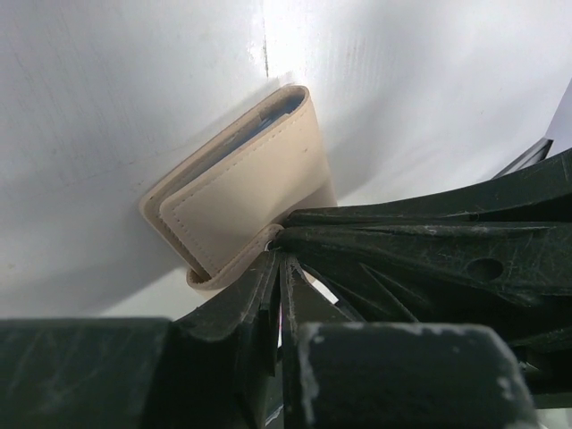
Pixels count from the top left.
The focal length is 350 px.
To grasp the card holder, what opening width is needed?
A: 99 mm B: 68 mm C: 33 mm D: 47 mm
D
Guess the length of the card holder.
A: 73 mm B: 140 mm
A
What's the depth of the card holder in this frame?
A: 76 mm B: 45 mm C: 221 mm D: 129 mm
D
